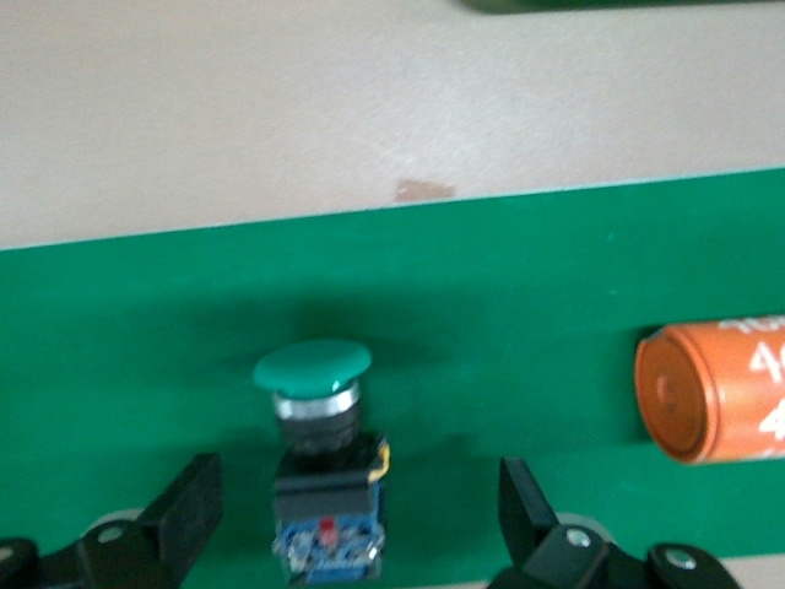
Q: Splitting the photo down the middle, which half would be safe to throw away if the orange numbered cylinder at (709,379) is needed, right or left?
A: left
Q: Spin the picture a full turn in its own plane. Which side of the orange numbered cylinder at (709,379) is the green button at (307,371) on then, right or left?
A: left
